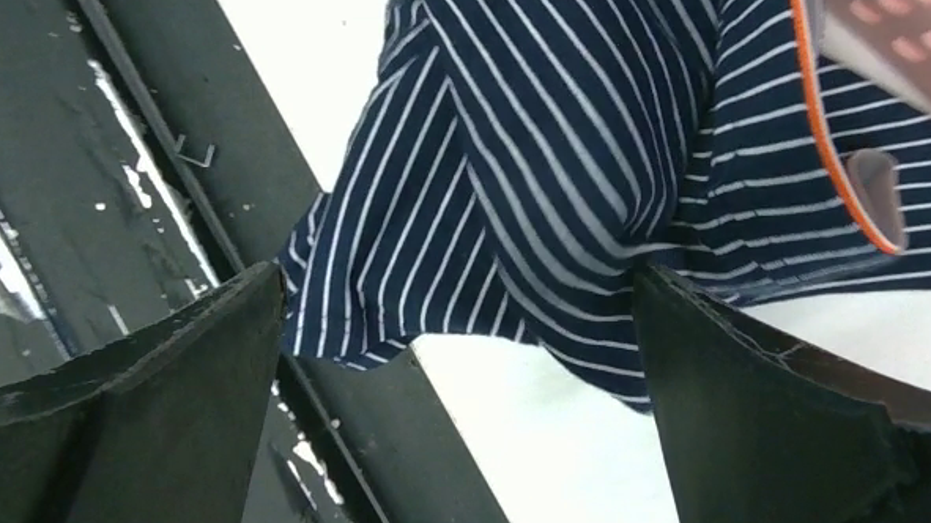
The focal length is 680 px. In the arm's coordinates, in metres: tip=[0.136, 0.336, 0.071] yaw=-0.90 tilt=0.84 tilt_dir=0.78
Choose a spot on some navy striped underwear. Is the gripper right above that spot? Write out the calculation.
Navy striped underwear: pixel (612, 126)
Where the gripper would land: (469, 257)
Error right in the picture ≈ 0.034 m
Error up in the picture ≈ 0.033 m
Picture right, in the arm's axes = (cos(yaw), sin(yaw)) = (cos(-0.90), sin(-0.90)) = (0.622, -0.783)
Picture up, in the arm's axes = (-sin(yaw), cos(yaw)) = (0.783, 0.622)
Move = error right · picture right + error up · picture up = 0.034 · (0.622, -0.783) + 0.033 · (0.783, 0.622) = (0.047, -0.006) m
Goal = tip + move = (0.136, 0.336) + (0.047, -0.006) = (0.183, 0.330) m
Distance to move = √(0.047² + (-0.006)²) = 0.047 m
Lined up (within 0.02 m)? 0.047 ≥ 0.02, so no
